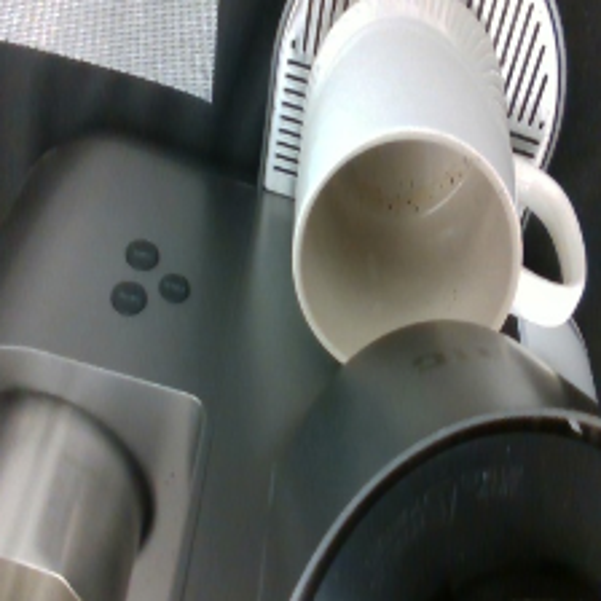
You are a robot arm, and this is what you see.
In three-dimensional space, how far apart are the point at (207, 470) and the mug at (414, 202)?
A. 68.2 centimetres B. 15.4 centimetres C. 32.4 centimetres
B
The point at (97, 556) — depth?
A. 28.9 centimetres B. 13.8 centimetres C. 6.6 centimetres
A
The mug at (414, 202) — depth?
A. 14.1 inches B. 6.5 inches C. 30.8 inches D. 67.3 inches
A
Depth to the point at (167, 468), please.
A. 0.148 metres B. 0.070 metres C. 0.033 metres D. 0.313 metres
D
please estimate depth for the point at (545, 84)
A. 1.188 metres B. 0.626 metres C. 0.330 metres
C
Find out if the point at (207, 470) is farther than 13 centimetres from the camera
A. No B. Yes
B
